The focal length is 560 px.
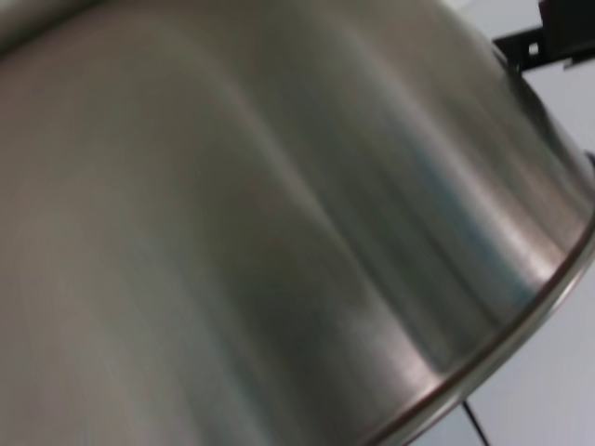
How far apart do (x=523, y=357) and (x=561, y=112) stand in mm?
326

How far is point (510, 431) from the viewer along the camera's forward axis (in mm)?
723

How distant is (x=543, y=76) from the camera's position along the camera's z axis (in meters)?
0.648

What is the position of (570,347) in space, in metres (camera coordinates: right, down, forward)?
(0.343, 0.159, 0.732)

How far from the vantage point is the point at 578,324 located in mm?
723

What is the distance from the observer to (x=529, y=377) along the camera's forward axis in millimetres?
758

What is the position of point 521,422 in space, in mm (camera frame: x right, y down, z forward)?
(276, 252, 722)

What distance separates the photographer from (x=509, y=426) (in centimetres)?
72.6

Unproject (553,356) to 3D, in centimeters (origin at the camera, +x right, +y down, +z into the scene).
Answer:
(32.7, 17.3, 74.5)

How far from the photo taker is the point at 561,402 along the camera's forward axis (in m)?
0.711

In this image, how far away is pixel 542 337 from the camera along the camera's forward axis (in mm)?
747

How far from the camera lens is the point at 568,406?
703 millimetres

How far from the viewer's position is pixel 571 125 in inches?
25.43
